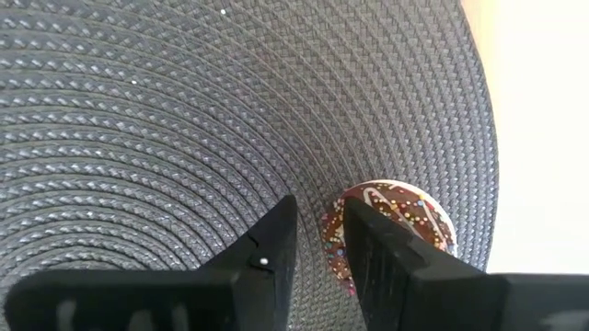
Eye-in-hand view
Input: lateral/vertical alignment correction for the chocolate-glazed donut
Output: 1.0 inches right; 0.3 inches up
